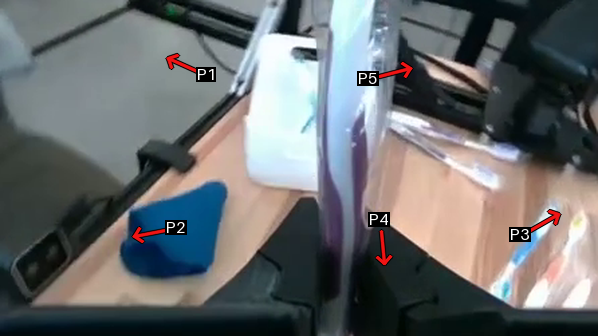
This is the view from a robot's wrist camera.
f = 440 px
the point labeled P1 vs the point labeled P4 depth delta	2.028 m.
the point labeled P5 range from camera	0.572 m.
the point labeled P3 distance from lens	0.497 m.
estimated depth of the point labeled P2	0.355 m.
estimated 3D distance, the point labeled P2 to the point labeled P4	0.321 m.
